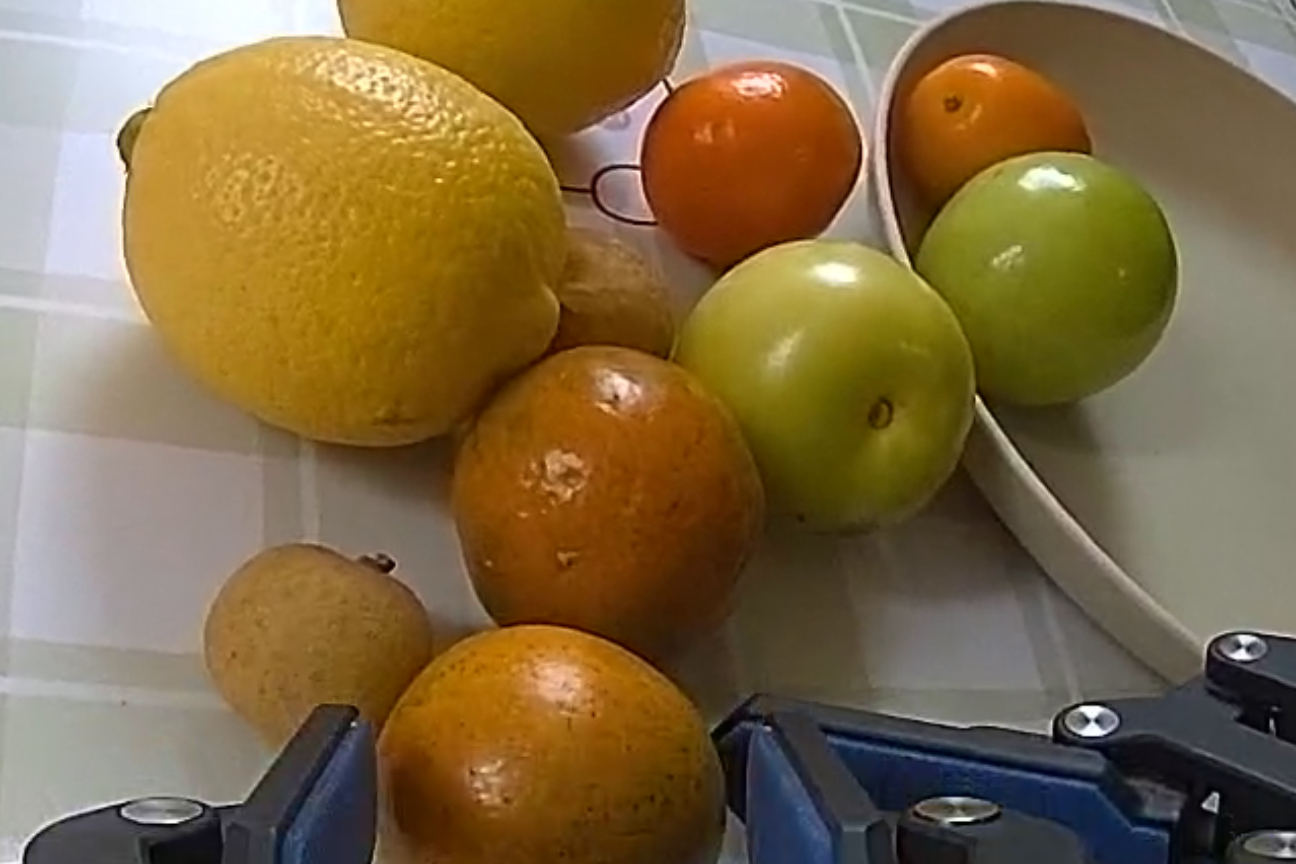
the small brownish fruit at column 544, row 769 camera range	15.0 centimeters
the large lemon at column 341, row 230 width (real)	6.0 centimeters
